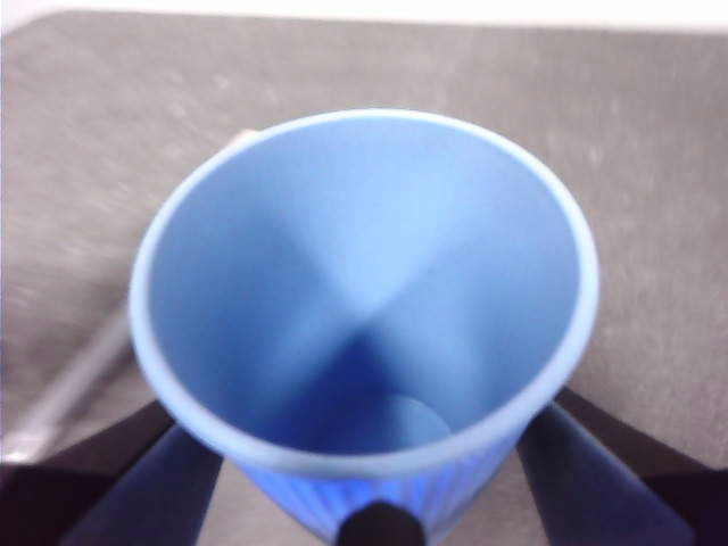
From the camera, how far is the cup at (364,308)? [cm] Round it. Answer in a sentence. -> In camera coordinates, the cup at (364,308) has a depth of 15 cm.
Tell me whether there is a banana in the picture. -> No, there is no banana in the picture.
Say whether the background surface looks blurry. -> Yes, the background surface looks blurry.
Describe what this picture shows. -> An empty blue cup is seen from above near dark gripper fingers, with a blurry grey surface behind it.
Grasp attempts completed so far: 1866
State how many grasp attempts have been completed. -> 1866 grasp attempts
